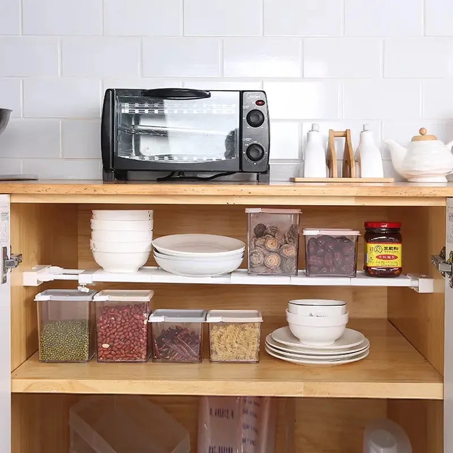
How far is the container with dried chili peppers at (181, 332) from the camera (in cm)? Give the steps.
Endpoints: (148, 321), (205, 321)
Physical span ≈ 13.9 cm
Span in pixels = 205 − 148 = 57 px
Focal length ≈ 600 px
Distance = focal length × physical span ÷ span in pixels = 600 × 13.9 ÷ 57 = 146.3 cm
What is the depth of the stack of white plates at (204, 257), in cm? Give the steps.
Endpoints: (153, 254), (244, 254)
Physical span ≈ 21.6 cm
Span in pixels = 244 − 153 = 91 px
Distance = focal length × physical span ÷ span in pixels = 600 × 21.6 ÷ 91 = 142.4 cm
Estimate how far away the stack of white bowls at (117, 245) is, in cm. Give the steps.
Endpoints: (89, 240), (152, 240)
Physical span ≈ 15.2 cm
Span in pixels = 152 − 89 = 63 px
Distance = focal length × physical span ÷ span in pixels = 600 × 15.2 ÷ 63 = 144.8 cm
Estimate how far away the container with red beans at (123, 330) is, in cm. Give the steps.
Endpoints: (123, 289), (123, 362)
Physical span ≈ 17.8 cm
Span in pixels = 362 − 289 = 73 px
Distance = focal length × physical span ÷ span in pixels = 600 × 17.8 ÷ 73 = 146.3 cm
